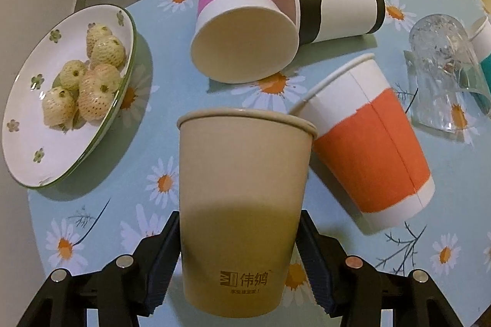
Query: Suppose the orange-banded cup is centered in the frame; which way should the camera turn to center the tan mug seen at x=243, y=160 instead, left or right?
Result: left
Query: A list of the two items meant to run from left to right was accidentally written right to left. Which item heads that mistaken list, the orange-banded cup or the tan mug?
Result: the orange-banded cup
